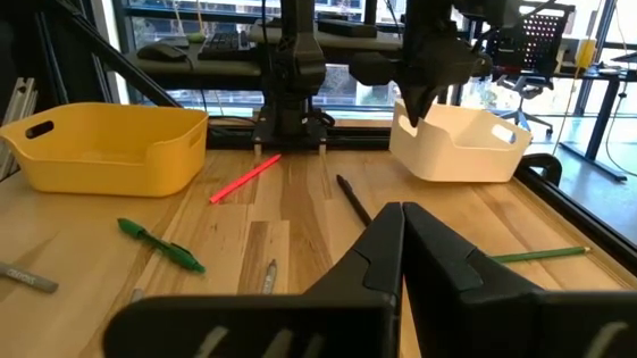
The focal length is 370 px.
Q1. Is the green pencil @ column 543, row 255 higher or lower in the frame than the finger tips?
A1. The green pencil @ column 543, row 255 is lower in the frame.

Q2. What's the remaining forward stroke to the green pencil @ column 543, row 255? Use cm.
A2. It's 24.6 cm.

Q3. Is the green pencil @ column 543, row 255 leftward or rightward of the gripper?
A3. My answer: right.

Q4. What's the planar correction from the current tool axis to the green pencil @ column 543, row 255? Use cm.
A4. The gripper should go 18.1 cm to the right and 19.2 cm down.

